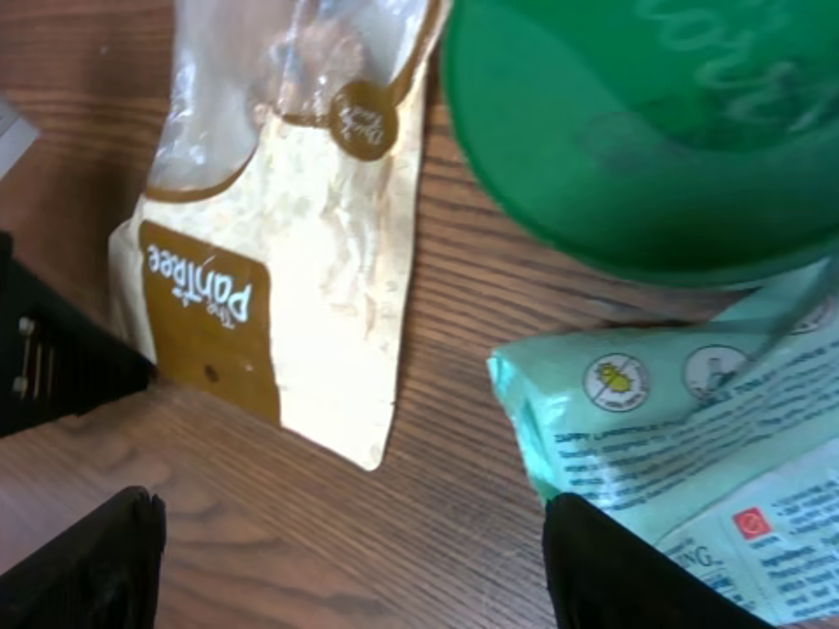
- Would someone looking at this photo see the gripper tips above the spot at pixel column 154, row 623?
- Yes
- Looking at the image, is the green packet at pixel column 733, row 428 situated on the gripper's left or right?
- Right
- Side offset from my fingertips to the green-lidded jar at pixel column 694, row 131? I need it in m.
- 0.041 m right
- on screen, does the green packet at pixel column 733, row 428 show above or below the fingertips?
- Above
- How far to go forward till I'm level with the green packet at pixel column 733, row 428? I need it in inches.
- Approximately 0.8 in
